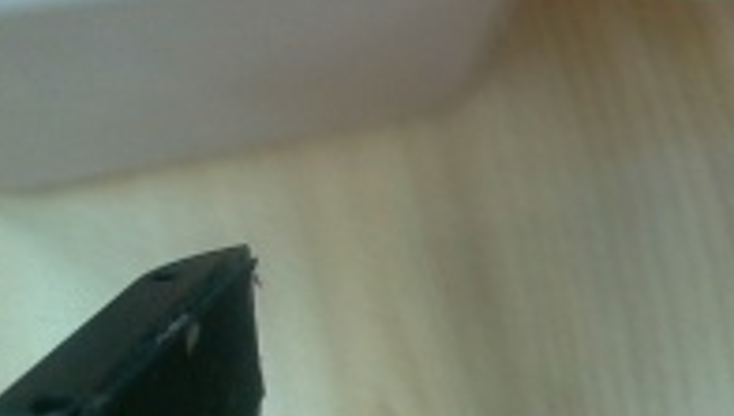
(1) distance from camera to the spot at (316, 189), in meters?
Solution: Approximately 0.229 m.
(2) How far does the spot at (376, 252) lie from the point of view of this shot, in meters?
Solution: Approximately 0.226 m.
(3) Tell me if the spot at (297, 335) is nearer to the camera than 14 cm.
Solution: No.
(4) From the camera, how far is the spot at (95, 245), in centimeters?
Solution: Approximately 22.8 cm.
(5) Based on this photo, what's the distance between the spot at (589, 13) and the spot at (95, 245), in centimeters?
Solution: Approximately 15.2 cm.
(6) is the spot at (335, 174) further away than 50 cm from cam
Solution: No.
